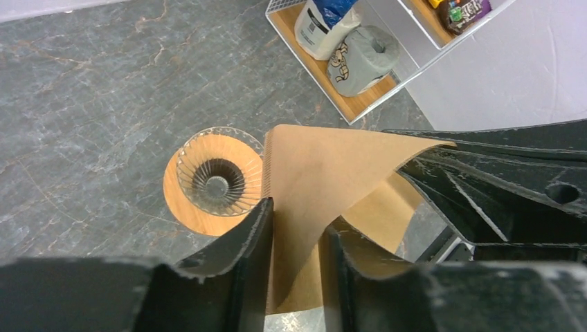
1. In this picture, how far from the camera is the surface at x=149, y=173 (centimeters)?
45.6 cm.
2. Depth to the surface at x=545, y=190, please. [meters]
0.112 m.
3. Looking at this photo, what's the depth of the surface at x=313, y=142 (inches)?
5.3 in.
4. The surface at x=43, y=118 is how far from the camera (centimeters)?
42.3 cm.
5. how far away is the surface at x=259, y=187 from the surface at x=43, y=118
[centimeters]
33.9 cm.
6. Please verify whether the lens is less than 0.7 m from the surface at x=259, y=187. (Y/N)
Y.
